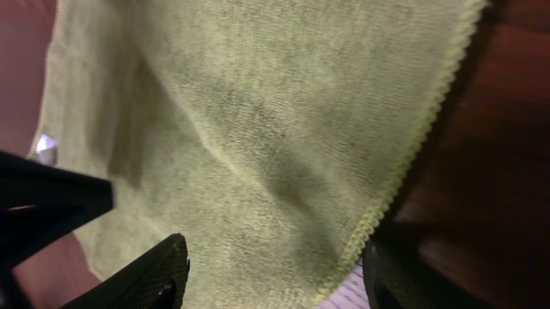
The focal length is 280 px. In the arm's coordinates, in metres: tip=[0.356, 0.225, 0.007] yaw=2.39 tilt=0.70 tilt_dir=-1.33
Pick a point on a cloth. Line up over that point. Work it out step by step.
Cloth: pixel (247, 107)
Spot straight below the gripper: (297, 240)
Offset right in the image: about -0.024 m
Offset up in the image: about 0.052 m
Image right, in the arm's axes = (cos(yaw), sin(yaw)) = (cos(2.39), sin(2.39)) = (-0.731, 0.683)
Image up, in the arm's axes = (-sin(yaw), cos(yaw)) = (-0.683, -0.731)
Move = offset right * image right + offset up * image up = -0.024 * (-0.731, 0.683) + 0.052 * (-0.683, -0.731) = (-0.018, -0.054) m
Target = tip + move = (0.356, 0.225) + (-0.018, -0.054) = (0.338, 0.171) m
Length of the move = sqrt((-0.018)^2 + (-0.054)^2) = 0.057 m
Already lined up (within 0.02 m)? 0.057 >= 0.02, so no
